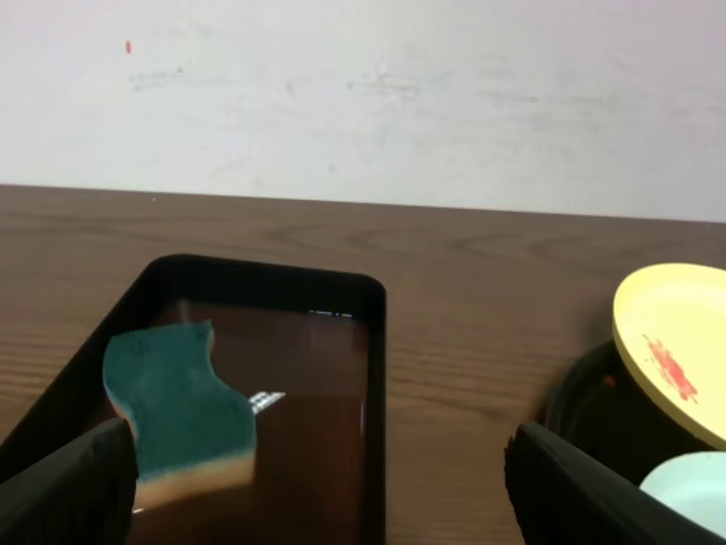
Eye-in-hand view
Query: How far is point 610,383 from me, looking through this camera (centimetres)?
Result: 37.1
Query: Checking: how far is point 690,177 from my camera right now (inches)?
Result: 25.1
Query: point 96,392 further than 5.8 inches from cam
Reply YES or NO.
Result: YES.
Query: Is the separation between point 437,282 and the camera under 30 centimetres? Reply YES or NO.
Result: NO.
